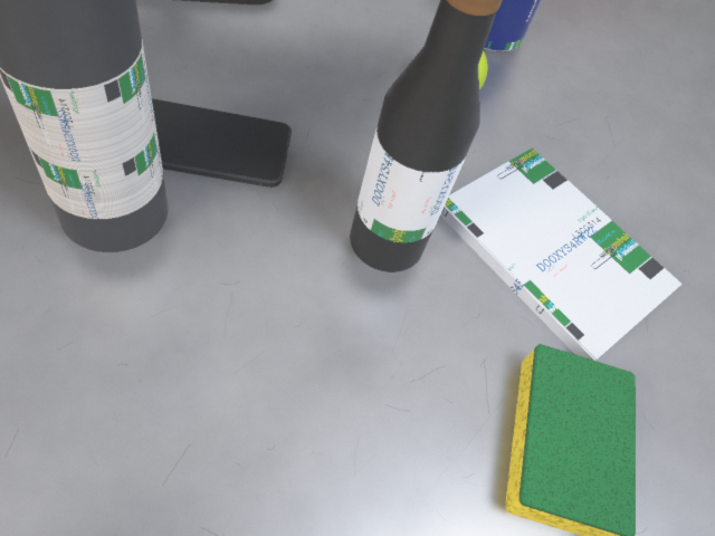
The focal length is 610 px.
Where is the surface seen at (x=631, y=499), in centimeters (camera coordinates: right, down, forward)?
(16.8, 14.1, 37.2)

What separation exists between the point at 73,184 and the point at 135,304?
9.0 cm

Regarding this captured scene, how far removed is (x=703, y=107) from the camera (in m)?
0.647

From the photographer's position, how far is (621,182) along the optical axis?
0.565m

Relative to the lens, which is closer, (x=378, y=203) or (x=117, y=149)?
(x=117, y=149)

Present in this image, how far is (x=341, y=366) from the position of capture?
422 millimetres

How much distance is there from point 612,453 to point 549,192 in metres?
0.229

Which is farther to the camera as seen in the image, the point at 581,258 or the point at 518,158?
the point at 518,158

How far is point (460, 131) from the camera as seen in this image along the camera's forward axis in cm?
35.4

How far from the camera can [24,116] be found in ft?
1.118

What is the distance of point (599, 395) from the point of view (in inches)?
16.03

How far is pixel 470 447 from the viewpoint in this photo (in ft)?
1.329

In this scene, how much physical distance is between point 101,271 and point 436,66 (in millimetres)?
267

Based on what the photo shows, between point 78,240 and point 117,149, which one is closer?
point 117,149

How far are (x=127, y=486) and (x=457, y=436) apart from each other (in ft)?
0.677

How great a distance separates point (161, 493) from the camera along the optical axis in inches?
14.21

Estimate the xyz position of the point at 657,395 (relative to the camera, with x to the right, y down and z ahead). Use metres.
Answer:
(0.221, 0.094, 0.449)
